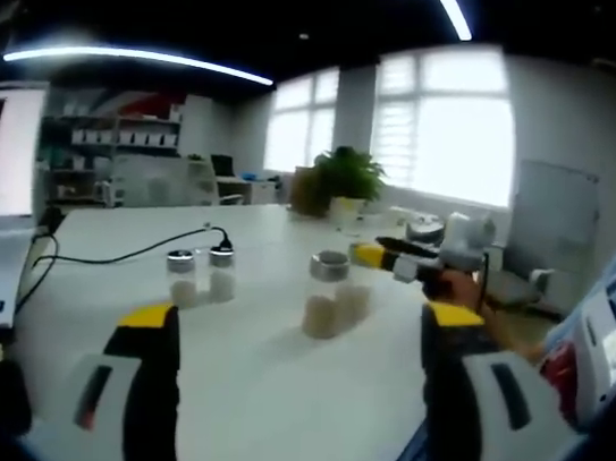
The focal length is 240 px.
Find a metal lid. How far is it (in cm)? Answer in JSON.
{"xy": [329, 266], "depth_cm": 29.2}
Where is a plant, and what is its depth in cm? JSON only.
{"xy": [348, 173], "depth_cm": 106.8}
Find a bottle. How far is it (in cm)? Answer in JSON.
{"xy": [220, 255], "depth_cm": 36.5}
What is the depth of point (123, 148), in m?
3.66
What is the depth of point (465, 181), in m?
1.97
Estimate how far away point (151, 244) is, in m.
0.56
